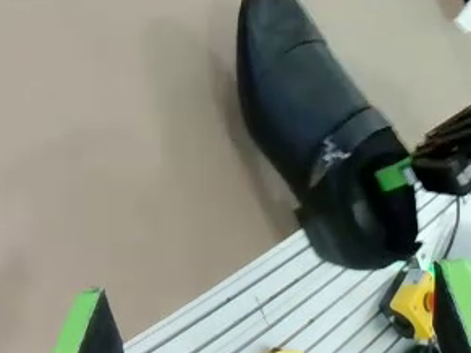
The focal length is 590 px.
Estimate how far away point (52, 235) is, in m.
0.415
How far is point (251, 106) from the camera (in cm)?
51.3
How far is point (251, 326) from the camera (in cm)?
68.4
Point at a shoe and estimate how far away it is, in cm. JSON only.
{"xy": [313, 122], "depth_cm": 49.3}
